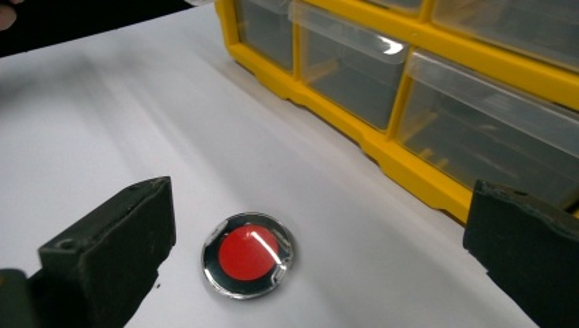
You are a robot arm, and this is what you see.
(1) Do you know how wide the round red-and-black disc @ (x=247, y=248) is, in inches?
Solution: around 2.4 in
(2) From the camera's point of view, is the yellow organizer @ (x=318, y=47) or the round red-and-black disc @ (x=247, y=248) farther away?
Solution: the yellow organizer
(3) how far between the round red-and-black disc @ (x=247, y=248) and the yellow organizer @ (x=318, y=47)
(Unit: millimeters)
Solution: around 184 mm
